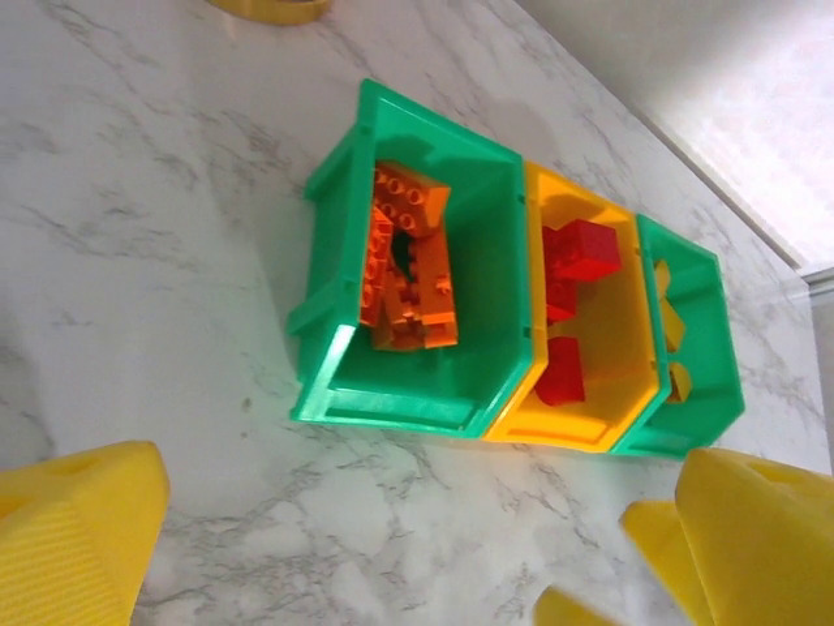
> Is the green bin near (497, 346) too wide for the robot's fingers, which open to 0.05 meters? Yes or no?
yes
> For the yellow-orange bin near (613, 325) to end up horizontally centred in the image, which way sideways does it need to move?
left
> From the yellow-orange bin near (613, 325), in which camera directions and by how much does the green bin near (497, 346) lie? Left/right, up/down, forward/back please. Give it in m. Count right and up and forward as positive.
(-0.100, -0.010, -0.078)
